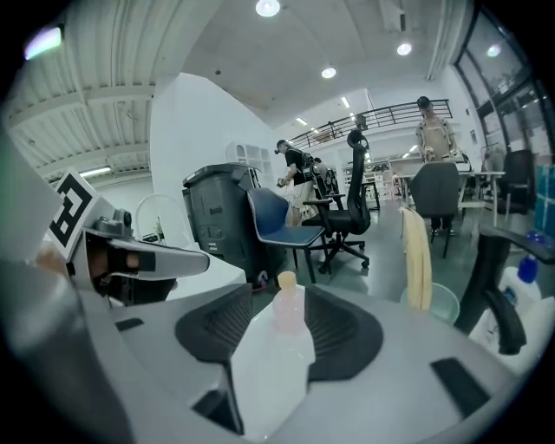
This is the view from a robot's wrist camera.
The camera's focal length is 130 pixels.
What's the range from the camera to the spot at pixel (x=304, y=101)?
4386 mm
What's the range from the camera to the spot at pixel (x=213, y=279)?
375 mm
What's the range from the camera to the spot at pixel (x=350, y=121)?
4034 mm
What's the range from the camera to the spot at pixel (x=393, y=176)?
3408 mm
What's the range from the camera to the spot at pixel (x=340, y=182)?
4633 mm
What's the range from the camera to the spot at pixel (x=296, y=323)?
205 mm
